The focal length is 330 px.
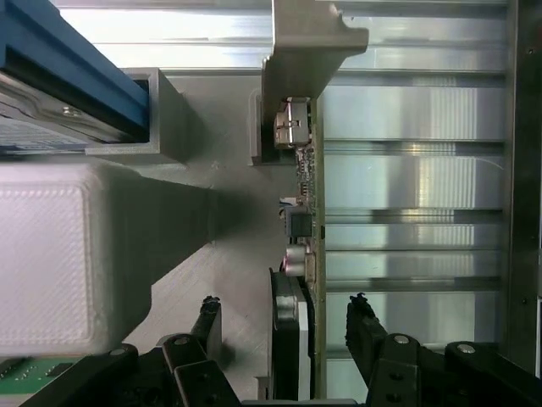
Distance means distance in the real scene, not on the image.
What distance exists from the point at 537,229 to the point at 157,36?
0.234 m

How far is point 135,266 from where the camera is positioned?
5.6cm

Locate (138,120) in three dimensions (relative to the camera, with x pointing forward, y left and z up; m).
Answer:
(0.138, 0.055, 0.036)

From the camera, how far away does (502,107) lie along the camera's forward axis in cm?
18.9

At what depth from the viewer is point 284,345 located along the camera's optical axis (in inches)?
4.40

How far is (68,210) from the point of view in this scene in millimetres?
46

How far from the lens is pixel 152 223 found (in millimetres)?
68

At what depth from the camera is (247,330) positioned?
18.9cm

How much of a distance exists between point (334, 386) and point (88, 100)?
0.192 m

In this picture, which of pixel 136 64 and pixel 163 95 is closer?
pixel 163 95

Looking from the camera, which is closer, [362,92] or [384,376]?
[384,376]

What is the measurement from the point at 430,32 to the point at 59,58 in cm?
19.0

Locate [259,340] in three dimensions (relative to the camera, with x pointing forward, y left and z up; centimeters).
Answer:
(18.9, 0.6, -7.5)

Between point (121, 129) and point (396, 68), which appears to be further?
point (396, 68)

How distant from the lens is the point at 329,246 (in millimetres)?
194

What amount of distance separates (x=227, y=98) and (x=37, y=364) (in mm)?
178

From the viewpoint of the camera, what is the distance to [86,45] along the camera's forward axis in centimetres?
9.8

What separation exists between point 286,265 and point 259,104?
7.1 cm

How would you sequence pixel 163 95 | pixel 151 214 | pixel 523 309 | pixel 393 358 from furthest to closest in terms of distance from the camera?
pixel 523 309
pixel 163 95
pixel 393 358
pixel 151 214

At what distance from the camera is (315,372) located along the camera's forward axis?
0.112 meters

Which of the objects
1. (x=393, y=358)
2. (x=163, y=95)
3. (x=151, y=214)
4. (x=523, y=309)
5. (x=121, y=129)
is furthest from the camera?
(x=523, y=309)

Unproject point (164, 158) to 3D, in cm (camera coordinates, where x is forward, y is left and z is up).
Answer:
(16.0, 5.1, 2.4)

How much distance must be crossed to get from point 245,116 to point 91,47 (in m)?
0.094
